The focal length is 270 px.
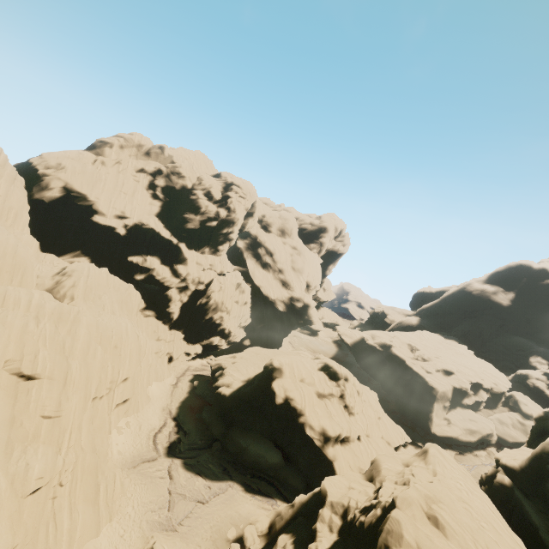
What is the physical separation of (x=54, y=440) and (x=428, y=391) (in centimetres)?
5746

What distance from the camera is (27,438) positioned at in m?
18.4

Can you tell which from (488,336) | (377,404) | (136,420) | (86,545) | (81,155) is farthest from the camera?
(488,336)

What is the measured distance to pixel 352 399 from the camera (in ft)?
113

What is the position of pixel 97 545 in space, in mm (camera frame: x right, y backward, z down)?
(-12160, -18844, 18579)

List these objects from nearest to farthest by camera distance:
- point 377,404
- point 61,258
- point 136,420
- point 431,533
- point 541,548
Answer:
point 431,533, point 541,548, point 136,420, point 377,404, point 61,258

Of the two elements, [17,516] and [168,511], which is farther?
[168,511]

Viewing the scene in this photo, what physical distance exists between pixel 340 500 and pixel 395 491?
3.93 meters

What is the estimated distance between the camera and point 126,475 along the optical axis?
24875 mm

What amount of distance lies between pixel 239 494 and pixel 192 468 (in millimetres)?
5356

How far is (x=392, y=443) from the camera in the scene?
3816cm

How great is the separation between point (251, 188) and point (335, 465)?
5486 cm

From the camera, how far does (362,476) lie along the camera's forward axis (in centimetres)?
2273

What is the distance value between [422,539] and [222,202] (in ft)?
178

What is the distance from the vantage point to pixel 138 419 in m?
32.5

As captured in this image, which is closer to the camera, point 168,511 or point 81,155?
point 168,511

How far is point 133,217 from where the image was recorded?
164 feet

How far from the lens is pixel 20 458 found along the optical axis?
1664 centimetres

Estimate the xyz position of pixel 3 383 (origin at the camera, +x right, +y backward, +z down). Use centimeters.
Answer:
(-1898, -1925, 761)

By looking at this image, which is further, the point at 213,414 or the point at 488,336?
the point at 488,336

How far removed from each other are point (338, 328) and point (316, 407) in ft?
159

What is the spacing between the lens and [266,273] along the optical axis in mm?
73625

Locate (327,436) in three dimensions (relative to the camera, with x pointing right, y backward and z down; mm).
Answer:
(5673, -29516, 17387)
